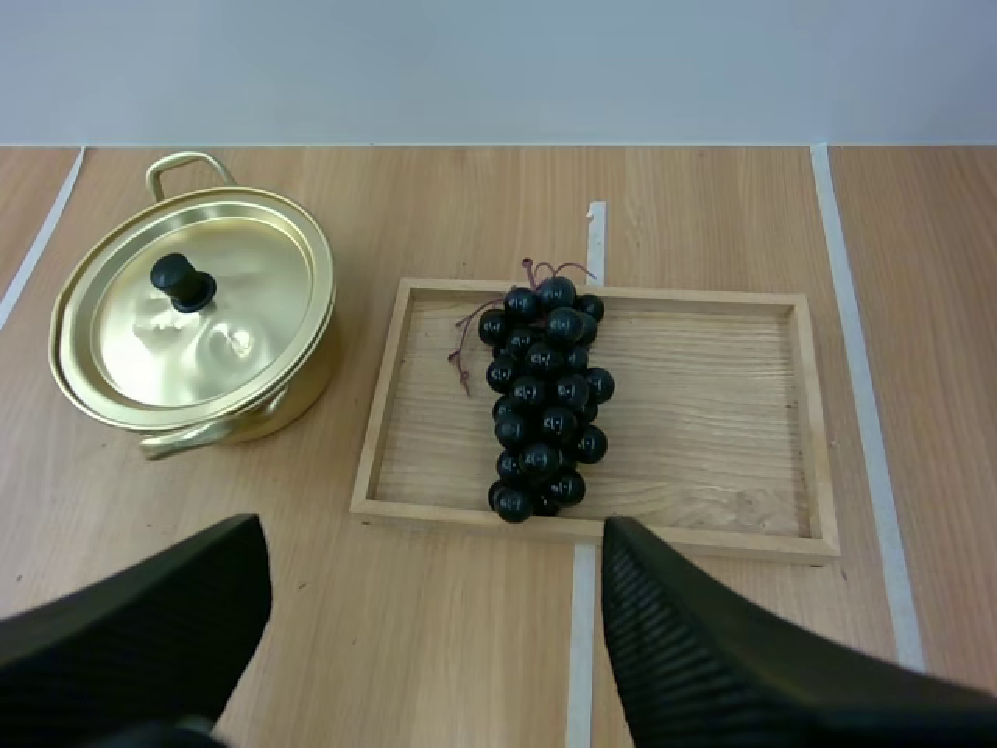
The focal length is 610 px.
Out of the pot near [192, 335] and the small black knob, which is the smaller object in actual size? The small black knob.
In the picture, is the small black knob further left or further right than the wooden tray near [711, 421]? Left.
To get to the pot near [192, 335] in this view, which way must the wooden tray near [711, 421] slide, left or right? Left.
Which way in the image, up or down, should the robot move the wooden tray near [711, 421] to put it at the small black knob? Up.
